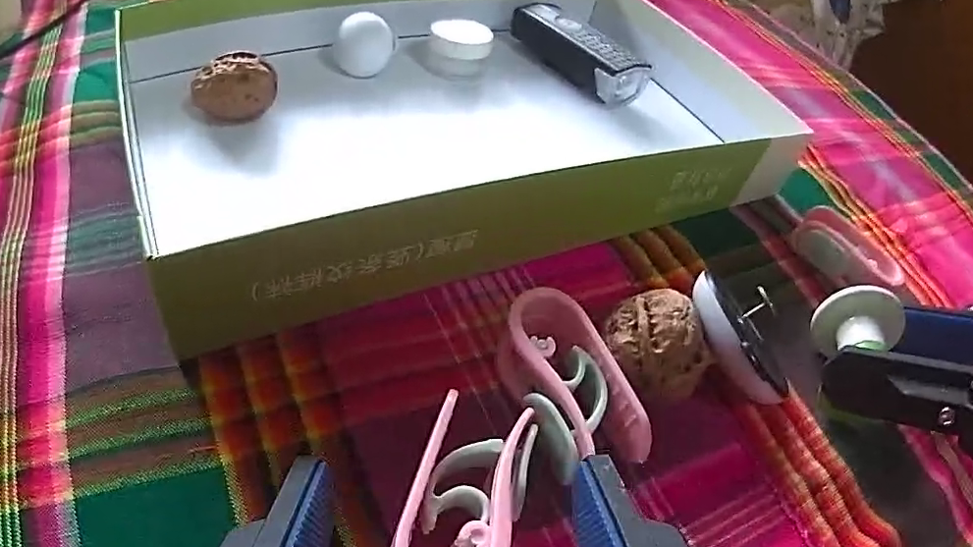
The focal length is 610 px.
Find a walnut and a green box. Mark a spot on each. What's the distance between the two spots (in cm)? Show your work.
Walnut: pixel (652, 343), depth ≈ 13.7 cm
Green box: pixel (452, 259), depth ≈ 15.8 cm
Gap in the image plane ≈ 5.2 cm
Depth gap = 15.8 − 13.7 = 2.1 cm
Distance = √(gap in the image plane² + depth gap²) = √(5.2² + 2.1²) = 5.6 cm
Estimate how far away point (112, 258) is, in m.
0.15
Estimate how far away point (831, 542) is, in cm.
13.2
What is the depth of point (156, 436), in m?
0.12
